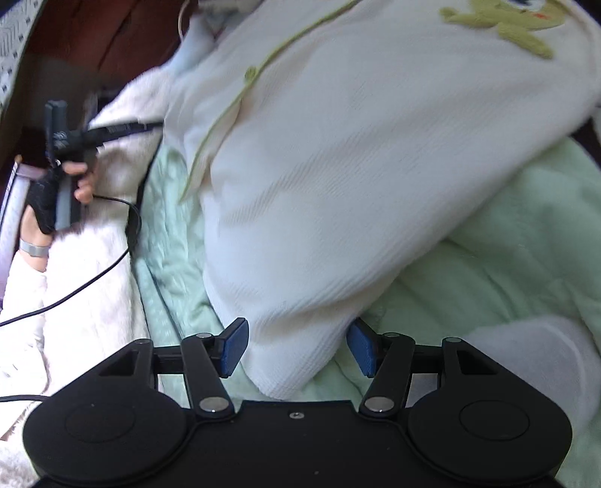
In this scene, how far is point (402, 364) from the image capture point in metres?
0.074

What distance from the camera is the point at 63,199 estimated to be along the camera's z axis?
0.295 m

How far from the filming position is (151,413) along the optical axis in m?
0.049

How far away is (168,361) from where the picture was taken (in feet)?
0.274

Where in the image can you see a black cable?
[95, 279]

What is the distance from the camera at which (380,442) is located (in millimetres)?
45

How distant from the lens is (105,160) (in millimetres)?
357

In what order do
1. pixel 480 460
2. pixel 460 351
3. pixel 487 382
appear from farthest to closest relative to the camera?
pixel 460 351
pixel 487 382
pixel 480 460

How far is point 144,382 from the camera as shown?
0.201 ft

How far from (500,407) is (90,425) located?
0.304 feet

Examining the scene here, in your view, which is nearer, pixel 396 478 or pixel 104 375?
pixel 396 478

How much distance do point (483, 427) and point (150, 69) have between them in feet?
3.431

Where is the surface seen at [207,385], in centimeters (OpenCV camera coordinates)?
(-2.2, 3.2, 6.4)

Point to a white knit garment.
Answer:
(338, 168)

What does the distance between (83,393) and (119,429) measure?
1.8 centimetres

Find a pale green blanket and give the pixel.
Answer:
(488, 262)

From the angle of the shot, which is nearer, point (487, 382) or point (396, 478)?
point (396, 478)

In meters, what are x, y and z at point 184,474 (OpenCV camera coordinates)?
(-0.020, 0.038, 0.036)

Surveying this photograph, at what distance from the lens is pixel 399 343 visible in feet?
0.289
